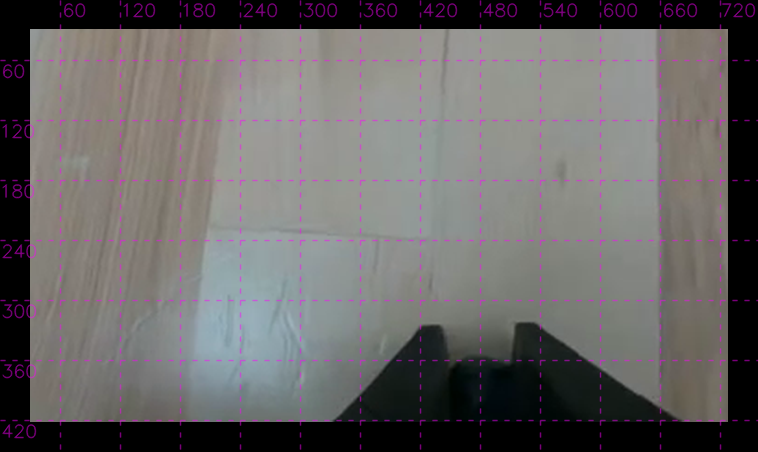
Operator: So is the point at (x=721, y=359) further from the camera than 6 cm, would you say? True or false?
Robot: true
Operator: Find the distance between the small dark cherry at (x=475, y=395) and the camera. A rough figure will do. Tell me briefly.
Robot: 10 cm or so.
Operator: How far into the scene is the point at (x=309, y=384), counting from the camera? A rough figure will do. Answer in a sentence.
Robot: It's about 11 cm away.
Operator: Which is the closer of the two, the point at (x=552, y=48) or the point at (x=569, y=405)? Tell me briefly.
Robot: Going with the point at (x=569, y=405).
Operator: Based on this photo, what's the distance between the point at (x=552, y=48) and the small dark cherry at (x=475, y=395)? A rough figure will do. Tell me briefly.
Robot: Best guess: 7 cm.
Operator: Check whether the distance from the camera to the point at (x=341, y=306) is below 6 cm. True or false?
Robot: false
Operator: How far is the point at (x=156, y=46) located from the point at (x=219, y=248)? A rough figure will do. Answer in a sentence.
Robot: My estimate is 4 cm.
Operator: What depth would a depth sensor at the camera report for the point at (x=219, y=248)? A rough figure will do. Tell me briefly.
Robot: Around 11 cm.
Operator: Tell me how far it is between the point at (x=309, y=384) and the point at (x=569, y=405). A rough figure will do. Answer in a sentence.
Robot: I get 5 cm.
